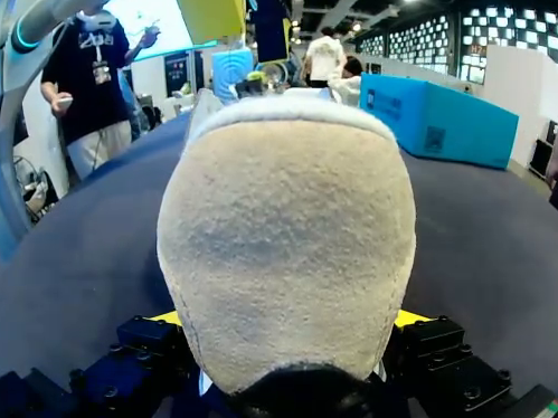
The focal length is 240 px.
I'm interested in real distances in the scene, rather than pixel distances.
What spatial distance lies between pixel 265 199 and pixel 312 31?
684.4 cm

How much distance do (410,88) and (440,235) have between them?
1.001 ft

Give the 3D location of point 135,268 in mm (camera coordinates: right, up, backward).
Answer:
(-119, -48, -165)

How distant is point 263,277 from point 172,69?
5245 mm

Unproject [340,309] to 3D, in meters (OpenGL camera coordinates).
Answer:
(0.015, -0.024, -0.052)

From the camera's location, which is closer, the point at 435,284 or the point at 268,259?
the point at 268,259

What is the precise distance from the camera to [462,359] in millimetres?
46

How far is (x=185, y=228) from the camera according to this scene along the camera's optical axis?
0.054 meters

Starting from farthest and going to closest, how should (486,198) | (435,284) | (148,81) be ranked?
(148,81) → (486,198) → (435,284)

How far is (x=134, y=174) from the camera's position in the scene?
1.093 feet

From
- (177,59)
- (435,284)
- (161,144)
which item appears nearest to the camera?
(435,284)

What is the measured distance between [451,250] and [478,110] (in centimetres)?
34.5

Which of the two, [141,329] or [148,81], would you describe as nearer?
[141,329]

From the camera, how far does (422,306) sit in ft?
0.416

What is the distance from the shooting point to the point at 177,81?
397.7cm

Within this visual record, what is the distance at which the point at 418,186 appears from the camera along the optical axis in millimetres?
273

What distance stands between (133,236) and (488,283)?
1.074 feet

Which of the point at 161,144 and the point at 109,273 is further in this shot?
the point at 161,144

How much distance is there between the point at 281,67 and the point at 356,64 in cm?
147.9

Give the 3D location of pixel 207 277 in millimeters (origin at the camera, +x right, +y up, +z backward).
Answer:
(-18, -17, -54)

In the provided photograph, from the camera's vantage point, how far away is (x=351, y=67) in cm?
181.0

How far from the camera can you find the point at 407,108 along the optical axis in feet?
1.204

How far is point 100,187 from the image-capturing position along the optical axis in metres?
0.309
